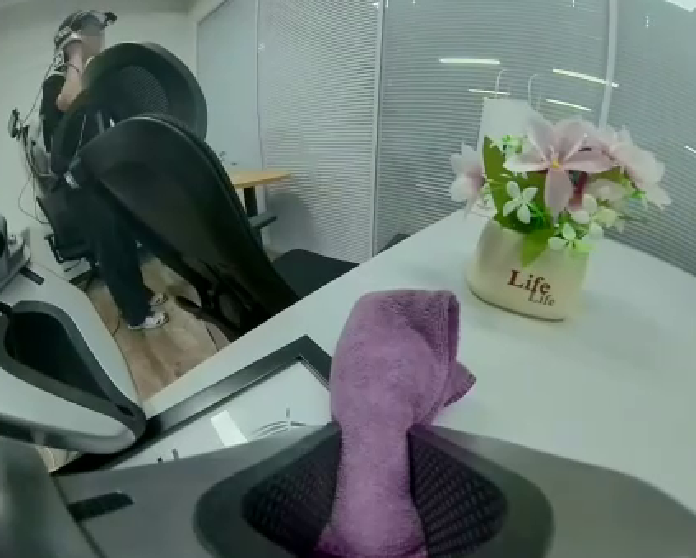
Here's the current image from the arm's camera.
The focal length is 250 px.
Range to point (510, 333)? 190 millimetres.
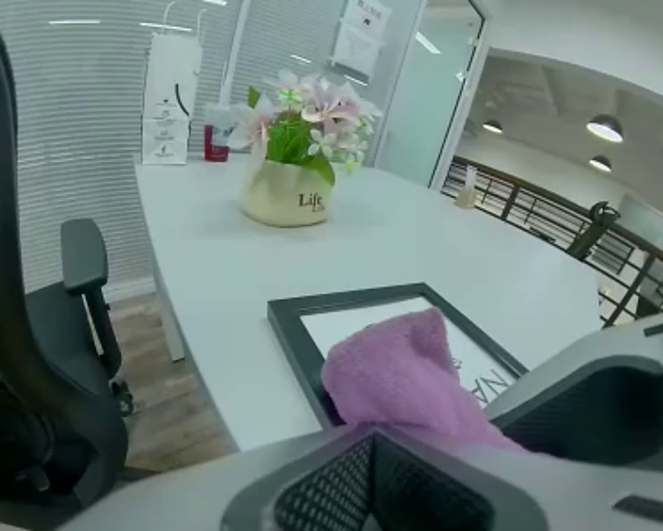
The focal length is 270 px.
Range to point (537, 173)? 3611 millimetres.
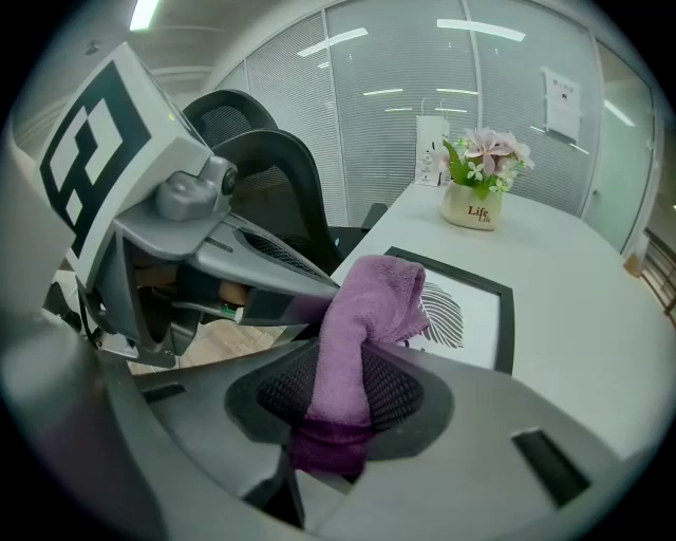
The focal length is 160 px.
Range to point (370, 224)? 609 millimetres.
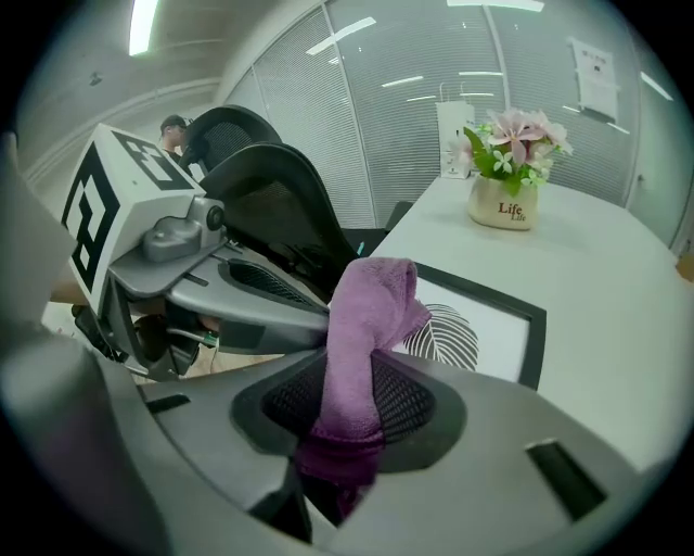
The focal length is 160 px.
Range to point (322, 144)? 1347 millimetres.
